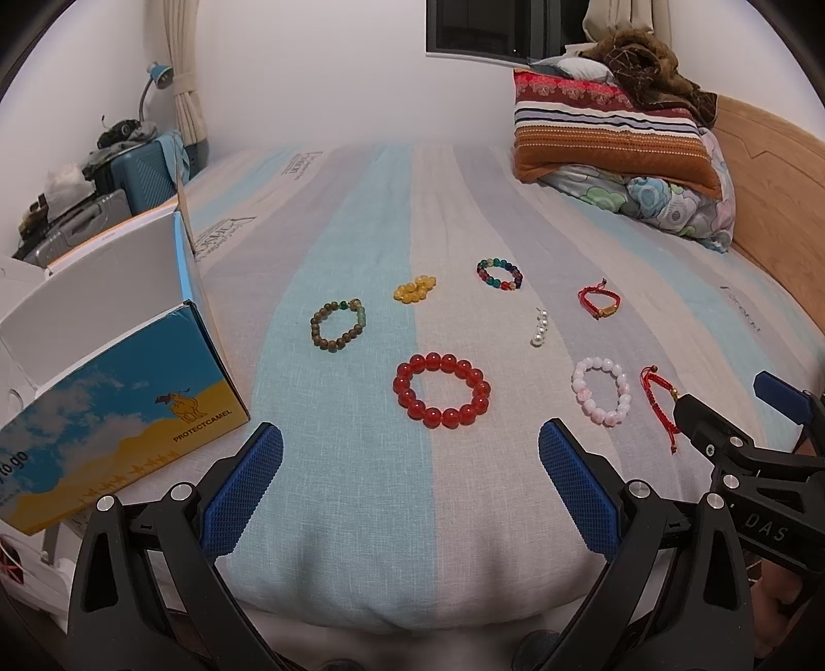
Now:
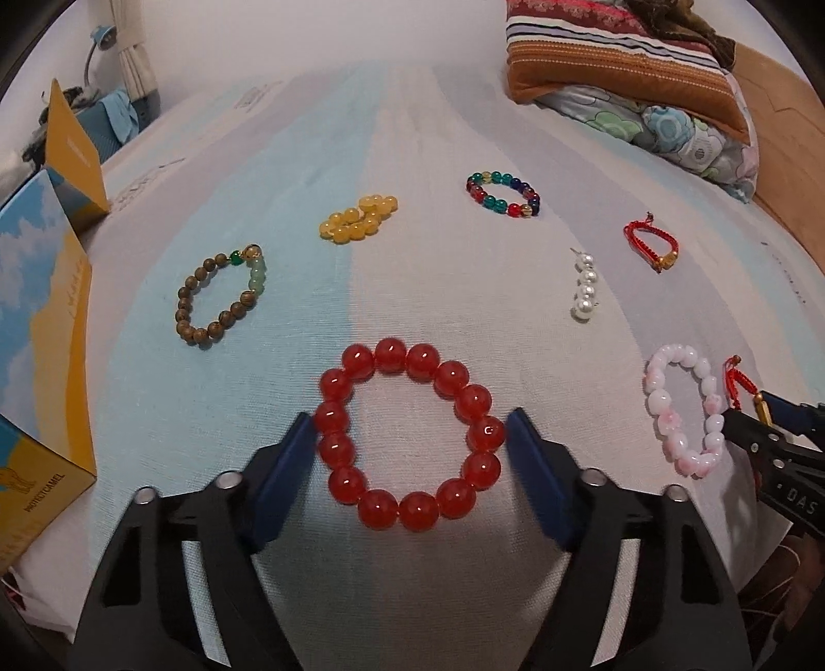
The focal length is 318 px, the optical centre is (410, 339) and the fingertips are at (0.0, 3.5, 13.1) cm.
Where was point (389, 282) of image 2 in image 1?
[435, 325]
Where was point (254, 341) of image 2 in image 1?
[364, 349]
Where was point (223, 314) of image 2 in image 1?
[345, 334]
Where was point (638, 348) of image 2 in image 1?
[571, 360]
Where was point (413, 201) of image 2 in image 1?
[444, 279]
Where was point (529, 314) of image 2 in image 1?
[506, 342]
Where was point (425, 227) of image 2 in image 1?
[452, 297]
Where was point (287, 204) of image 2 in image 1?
[366, 274]
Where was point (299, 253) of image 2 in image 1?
[382, 306]
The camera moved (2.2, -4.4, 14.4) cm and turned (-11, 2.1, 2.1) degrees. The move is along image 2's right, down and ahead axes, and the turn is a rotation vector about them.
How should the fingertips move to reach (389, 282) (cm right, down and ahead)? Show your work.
Same point in image 1: (435, 325)
Lens distortion: small
Corrected for the turn = (435, 325) rotated by (11, -2.1, -2.1) degrees = (422, 262)
Disparity in x = 422 - 389 = 33 px
Pixels from centre = 422 - 410 = 12 px
Depth = (focal length · move right - pixels from centre · move ahead) / disparity = (318 · 2.2 - 12 · 14.4) / 33 = (699.6 - 172.8) / 33 = 526.8 / 33 = 16.0 cm
Right of the camera = (x - centre x) · depth / focal length = (389 - 410) · 16.0 / 318 = -1.1 cm
Down from the camera = (y - centre y) · depth / focal length = (282 - 339) · 16.0 / 318 = -2.9 cm
From the fingertips = (right, down, depth) - fingertips = (-1.1, -2.9, 16.0) - (0.0, 3.5, 13.1) = (-1.1, -6.4, 2.9) cm
Would the fingertips close on that exact spot? no
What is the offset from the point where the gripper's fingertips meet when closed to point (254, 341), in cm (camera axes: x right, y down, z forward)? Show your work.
Same point in image 1: (364, 349)
Lens distortion: too large to triangulate
Depth by eye ≈ 13.6 cm
Right of the camera ≈ -7.3 cm
Down from the camera ≈ 0.1 cm
From the fingertips = (right, down, depth) - fingertips = (-7.3, 0.1, 13.6) - (0.0, 3.5, 13.1) = (-7.3, -3.4, 0.5) cm
Would the fingertips close on that exact spot? no
